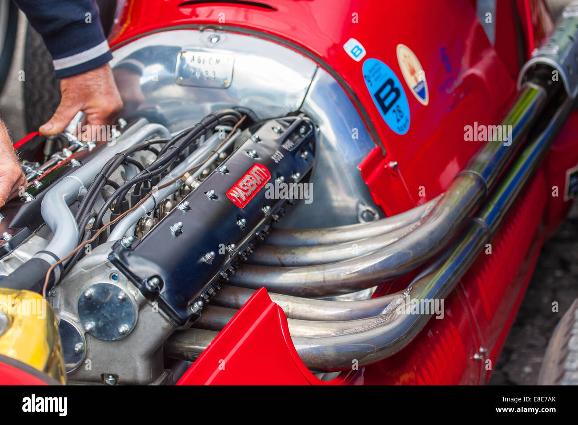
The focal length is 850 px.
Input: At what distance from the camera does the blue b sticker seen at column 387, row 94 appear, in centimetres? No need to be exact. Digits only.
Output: 130
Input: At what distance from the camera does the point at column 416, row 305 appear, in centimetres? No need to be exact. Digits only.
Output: 114
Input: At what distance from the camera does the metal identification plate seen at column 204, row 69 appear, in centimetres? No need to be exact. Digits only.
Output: 130
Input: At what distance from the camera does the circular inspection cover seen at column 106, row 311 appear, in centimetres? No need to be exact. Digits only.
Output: 104
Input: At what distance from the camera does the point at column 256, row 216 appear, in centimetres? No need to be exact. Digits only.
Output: 117
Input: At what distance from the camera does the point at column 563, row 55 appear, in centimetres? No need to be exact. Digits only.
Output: 154
